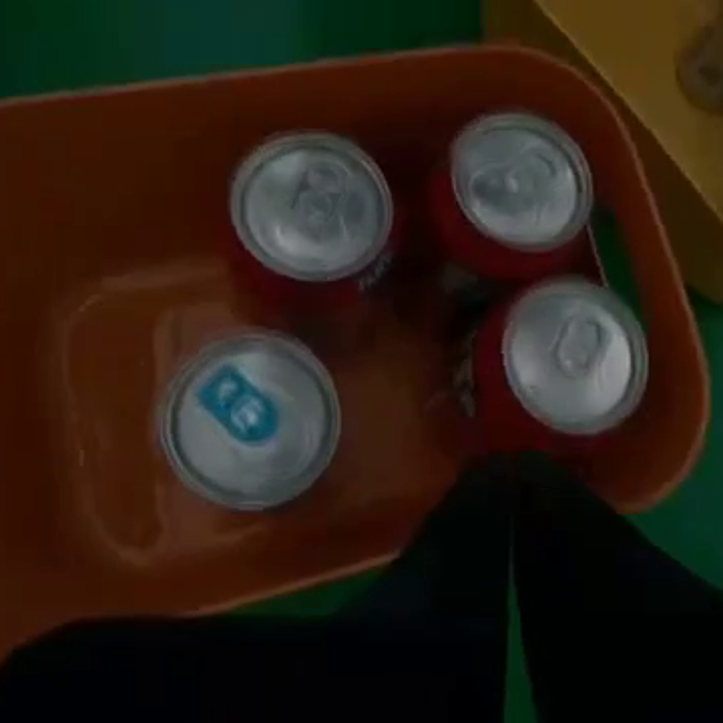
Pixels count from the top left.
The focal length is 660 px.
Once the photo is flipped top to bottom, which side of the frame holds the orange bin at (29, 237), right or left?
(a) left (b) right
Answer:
a
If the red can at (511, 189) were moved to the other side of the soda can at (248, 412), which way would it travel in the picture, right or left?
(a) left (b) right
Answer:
a
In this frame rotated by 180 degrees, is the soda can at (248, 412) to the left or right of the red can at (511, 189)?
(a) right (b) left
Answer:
a
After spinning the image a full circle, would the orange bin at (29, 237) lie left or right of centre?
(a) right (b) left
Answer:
b
